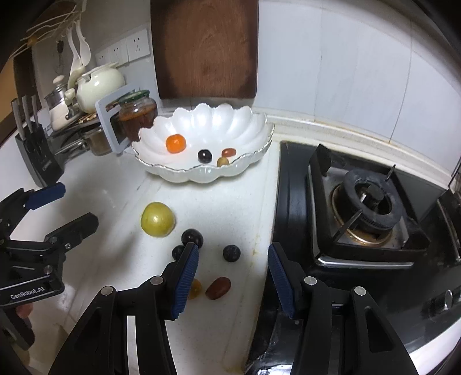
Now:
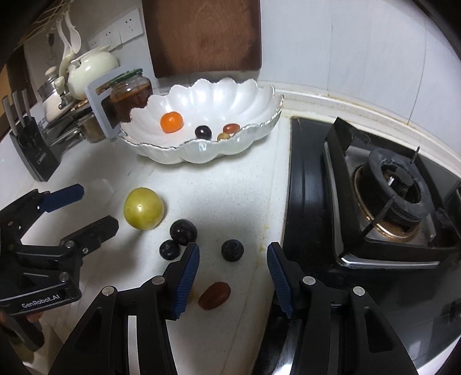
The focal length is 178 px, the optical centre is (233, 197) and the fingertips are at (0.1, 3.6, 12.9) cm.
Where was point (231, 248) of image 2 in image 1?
[230, 251]
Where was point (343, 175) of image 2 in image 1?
[320, 194]
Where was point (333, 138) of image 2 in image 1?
[315, 162]
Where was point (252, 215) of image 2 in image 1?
[247, 226]
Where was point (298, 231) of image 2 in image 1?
[283, 238]
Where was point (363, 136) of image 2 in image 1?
[340, 159]
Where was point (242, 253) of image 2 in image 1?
[239, 255]
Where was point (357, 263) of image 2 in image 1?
[332, 263]
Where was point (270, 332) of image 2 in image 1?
[265, 320]
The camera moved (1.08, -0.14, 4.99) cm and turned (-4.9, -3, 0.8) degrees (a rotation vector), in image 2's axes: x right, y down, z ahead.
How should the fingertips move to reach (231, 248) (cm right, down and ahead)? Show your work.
Same point in image 1: (230, 251)
Lens distortion: small
With the camera's turn undone = (230, 251) rotated by (4.9, 3, -0.8) degrees = (240, 235)
Disparity in y = 235 - 248 = -13 px
Pixels from centre = 235 - 197 = 38 px
Depth = (focal length * move down - pixels from centre * move ahead) / disparity = (178 * (-0.14) - 38 * 4.99) / (-13) = (-24.92 - 189.62) / (-13) = -214.54 / (-13) = 16.5 cm
Right of the camera = (x - centre x) * depth / focal length = (231 - 233) * 16.5 / 178 = -0.2 cm
Down from the camera = (y - centre y) * depth / focal length = (248 - 197) * 16.5 / 178 = 4.7 cm
From the fingertips = (right, down, depth) - fingertips = (-0.2, 4.7, 16.5) - (0.1, 3.6, 12.9) = (-0.3, 1.1, 3.6) cm
Between the fingers? no
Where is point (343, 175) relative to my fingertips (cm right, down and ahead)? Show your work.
Same point in image 1: (320, 194)
Lens distortion: too large to triangulate
Depth ~ 16.8 cm
Right of the camera ~ 12.2 cm
Down from the camera ~ -2.4 cm
From the fingertips = (right, down, depth) - fingertips = (12.2, -2.4, 16.8) - (0.1, 3.6, 12.9) = (12.1, -6.0, 3.9) cm
Between the fingers? no
